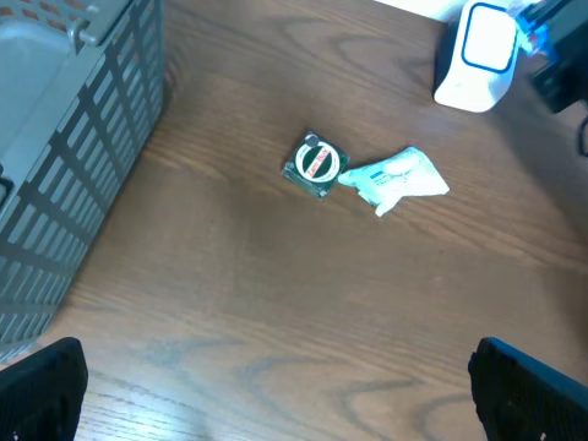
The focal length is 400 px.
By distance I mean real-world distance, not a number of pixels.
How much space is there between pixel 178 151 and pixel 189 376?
267 millimetres

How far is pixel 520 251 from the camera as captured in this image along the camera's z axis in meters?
0.546

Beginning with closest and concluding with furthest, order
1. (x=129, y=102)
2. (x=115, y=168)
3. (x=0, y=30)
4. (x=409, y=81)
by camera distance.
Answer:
(x=129, y=102)
(x=115, y=168)
(x=0, y=30)
(x=409, y=81)

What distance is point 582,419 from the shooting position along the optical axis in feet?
0.207

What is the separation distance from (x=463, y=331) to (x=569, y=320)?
0.152m

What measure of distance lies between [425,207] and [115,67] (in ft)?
1.343

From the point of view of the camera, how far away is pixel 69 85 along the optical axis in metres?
0.214

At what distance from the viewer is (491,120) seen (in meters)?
0.594

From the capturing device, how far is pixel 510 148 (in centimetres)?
58.7

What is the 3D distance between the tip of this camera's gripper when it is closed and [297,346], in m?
0.383

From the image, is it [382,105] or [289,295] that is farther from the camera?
[382,105]

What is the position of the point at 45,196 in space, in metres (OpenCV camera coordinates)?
(-0.163, -0.016, 0.252)

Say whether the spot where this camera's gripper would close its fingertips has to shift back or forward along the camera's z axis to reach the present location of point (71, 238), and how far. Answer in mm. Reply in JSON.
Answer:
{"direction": "forward", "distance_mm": 251}

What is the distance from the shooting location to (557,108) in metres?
0.443

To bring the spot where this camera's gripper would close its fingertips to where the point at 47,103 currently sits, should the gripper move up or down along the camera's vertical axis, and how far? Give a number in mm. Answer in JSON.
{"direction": "up", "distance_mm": 98}

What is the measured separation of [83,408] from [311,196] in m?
0.349

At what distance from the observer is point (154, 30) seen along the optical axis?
322mm

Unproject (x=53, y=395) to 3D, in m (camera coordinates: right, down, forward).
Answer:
(-0.052, 0.038, 0.083)

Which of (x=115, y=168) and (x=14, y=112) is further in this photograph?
(x=14, y=112)

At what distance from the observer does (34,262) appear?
0.933ft

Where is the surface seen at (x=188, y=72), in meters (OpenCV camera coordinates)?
(-0.141, -0.196, 0.520)

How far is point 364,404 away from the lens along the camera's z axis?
0.459 m

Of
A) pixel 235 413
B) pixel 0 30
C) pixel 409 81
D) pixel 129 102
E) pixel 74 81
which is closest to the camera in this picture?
pixel 74 81

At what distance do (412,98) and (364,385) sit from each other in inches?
15.47

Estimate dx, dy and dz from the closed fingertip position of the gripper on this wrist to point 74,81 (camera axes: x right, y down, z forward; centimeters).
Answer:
(-11.7, -11.1, 12.0)

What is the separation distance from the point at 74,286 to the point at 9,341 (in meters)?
0.121

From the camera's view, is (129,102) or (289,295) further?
(289,295)
